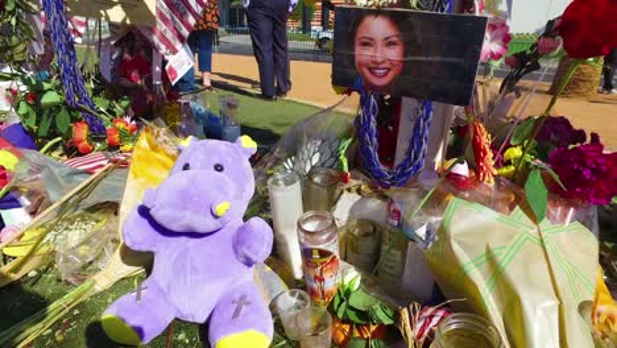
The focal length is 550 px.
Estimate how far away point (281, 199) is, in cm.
95.2
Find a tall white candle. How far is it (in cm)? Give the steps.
Location: (286, 218)
Edges: (282, 173), (295, 278)
Size in pixels = sqrt((295 - 282)^2 + (278 - 173)^2) = 106 px
Physical size ≈ 18.9 cm
Distance from the camera = focal length * physical size / size in pixels = 550 * 18.9 / 106 = 98.1 cm
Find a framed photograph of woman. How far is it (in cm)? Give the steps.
Location: (408, 53)
Edges: (334, 45), (479, 59)
Size in pixels = sqrt((479 - 334)^2 + (59 - 45)^2) = 146 px
Physical size ≈ 23.6 cm
Distance from the camera = focal length * physical size / size in pixels = 550 * 23.6 / 146 = 88.9 cm
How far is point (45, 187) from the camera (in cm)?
114.9
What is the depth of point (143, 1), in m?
1.401
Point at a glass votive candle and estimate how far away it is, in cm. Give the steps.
Location: (292, 309)
Edges: (288, 336), (294, 289)
Size in pixels = sqrt((294 - 288)^2 + (336 - 289)^2) = 47 px
Physical size ≈ 7.7 cm
Distance from the camera = focal length * physical size / size in pixels = 550 * 7.7 / 47 = 90.1 cm
